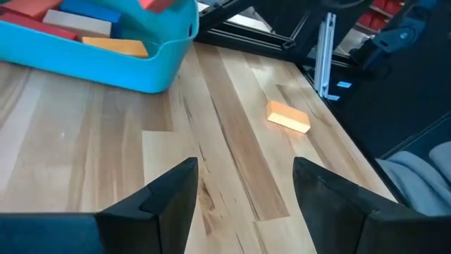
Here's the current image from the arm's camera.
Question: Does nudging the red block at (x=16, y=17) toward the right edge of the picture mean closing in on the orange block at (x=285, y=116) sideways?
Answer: Yes

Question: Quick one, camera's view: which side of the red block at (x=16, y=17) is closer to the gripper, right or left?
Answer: Right

